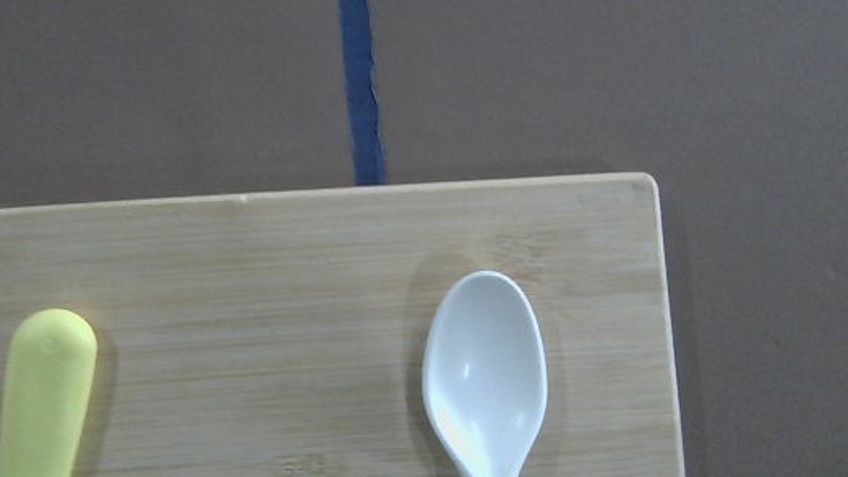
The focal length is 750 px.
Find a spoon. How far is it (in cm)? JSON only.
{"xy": [485, 375], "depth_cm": 20.4}
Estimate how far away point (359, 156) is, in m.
0.231
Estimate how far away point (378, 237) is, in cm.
21.3
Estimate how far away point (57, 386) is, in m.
0.199
